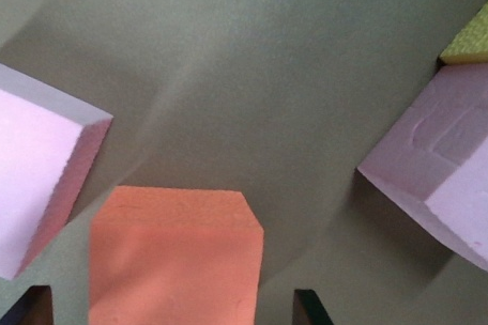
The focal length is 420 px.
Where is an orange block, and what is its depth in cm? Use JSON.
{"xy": [176, 290], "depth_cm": 14.4}
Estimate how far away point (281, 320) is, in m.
0.211
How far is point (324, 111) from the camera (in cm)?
19.5
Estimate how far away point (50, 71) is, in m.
0.188
